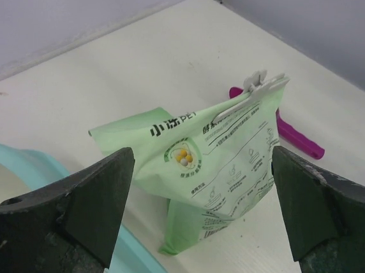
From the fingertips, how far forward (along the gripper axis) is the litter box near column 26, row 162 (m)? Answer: Approximately 0.074 metres.
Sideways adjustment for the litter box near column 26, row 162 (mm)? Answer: Left: 216 millimetres.
